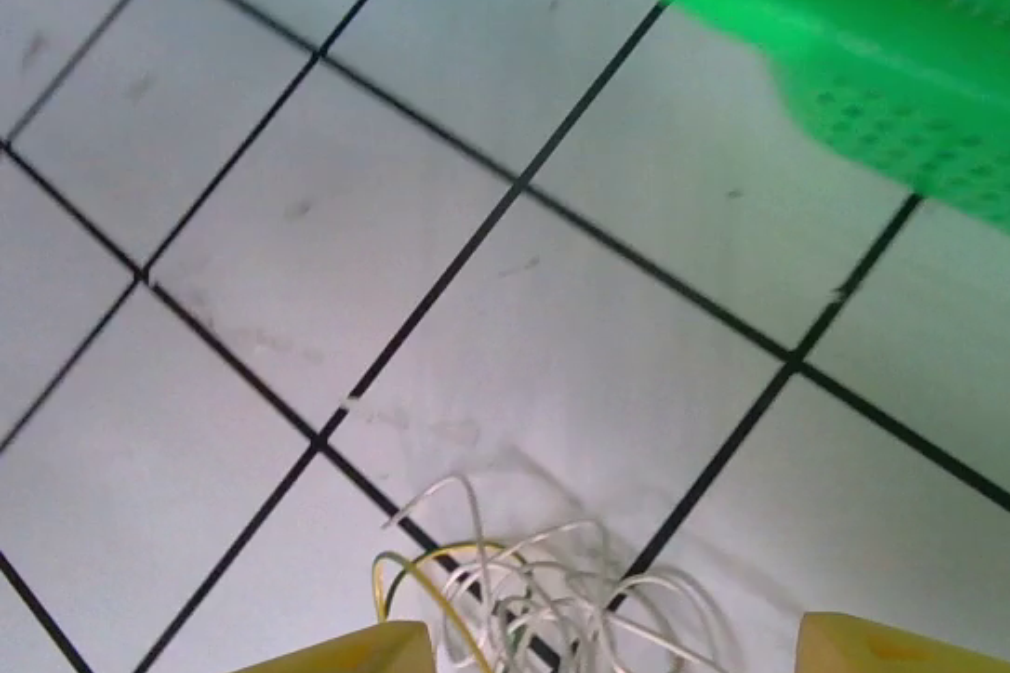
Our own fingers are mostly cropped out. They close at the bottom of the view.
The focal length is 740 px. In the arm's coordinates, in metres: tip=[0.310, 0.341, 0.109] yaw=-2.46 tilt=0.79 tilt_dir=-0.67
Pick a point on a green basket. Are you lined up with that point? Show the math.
Green basket: pixel (912, 56)
Going straight down, the gripper lands at: (693, 632)
Offset right in the image ≈ 0.045 m
Offset up in the image ≈ 0.079 m
Image right, in the arm's axes = (cos(yaw), sin(yaw)) = (cos(-2.46), sin(-2.46)) = (-0.777, -0.630)
Image up, in the arm's axes = (-sin(yaw), cos(yaw)) = (0.630, -0.777)
Move = offset right × image right + offset up × image up = 0.045 × (-0.777, -0.630) + 0.079 × (0.630, -0.777) = (0.015, -0.090) m
New position = tip + move = (0.310, 0.341) + (0.015, -0.090) = (0.325, 0.251) m
Length of the move = √(0.015² + (-0.090)²) = 0.091 m
Lined up (within 0.02 m)? 0.091 ≥ 0.02, so no
